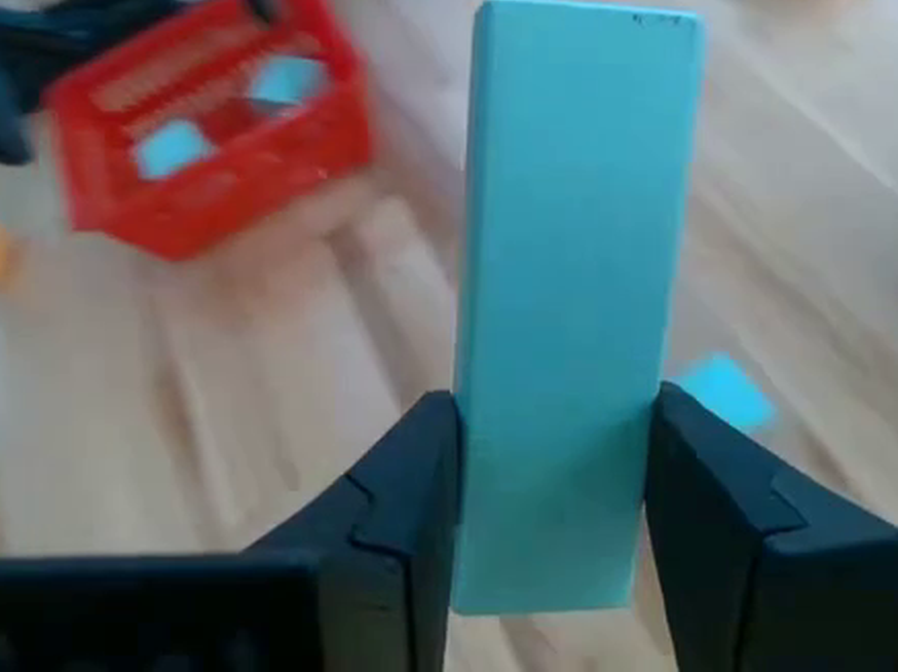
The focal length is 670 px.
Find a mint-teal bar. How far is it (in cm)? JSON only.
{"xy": [582, 66], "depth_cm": 8.8}
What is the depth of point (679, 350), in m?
0.27
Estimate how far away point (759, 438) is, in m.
0.24
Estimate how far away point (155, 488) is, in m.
0.29
